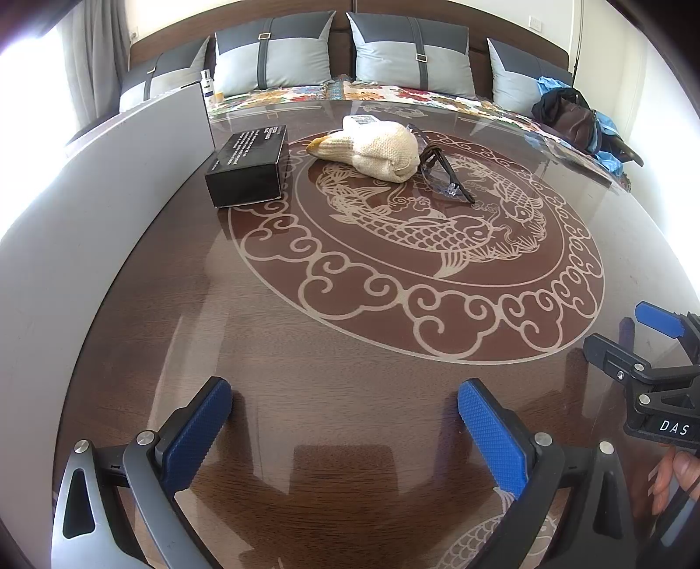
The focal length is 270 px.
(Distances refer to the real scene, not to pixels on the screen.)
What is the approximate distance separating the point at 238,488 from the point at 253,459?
0.62 inches

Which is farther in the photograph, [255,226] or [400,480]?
[255,226]

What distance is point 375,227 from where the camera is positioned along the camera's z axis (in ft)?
0.59

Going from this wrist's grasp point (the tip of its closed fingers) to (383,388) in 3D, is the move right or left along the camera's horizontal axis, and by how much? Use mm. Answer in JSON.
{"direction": "right", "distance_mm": 19}

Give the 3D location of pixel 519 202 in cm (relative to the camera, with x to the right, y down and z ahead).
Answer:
(17.6, -10.1, 21.3)

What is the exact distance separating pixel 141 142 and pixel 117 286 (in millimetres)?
125

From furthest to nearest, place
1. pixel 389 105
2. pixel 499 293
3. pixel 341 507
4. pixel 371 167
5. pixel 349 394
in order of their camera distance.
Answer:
1. pixel 389 105
2. pixel 371 167
3. pixel 499 293
4. pixel 349 394
5. pixel 341 507

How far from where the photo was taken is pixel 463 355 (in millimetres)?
125

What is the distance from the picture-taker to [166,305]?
143mm

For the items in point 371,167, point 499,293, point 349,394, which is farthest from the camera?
point 371,167

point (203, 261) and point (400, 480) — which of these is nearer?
point (400, 480)

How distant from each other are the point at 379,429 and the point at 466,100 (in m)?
1.31

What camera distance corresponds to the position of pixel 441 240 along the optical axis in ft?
0.57

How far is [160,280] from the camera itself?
0.15 m

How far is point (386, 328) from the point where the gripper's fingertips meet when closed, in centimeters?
3.1

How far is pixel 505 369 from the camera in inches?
4.70

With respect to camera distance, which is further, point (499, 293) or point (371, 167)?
point (371, 167)

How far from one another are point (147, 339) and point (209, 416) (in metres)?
0.08

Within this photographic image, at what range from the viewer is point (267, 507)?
0.09 meters

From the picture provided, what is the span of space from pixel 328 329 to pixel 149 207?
0.20m

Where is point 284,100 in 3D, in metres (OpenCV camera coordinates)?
(-0.189, -0.655, 0.676)

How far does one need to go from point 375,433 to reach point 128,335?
0.16 metres

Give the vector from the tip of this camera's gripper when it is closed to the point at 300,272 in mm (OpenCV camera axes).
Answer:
(-25, -53, 26)

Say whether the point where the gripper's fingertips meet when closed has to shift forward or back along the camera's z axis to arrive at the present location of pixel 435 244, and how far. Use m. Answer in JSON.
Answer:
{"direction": "forward", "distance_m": 0.040}

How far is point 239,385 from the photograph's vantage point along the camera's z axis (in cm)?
11.7

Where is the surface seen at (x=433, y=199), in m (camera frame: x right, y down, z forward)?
(0.075, -0.086, 0.203)

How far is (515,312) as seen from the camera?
0.14 m
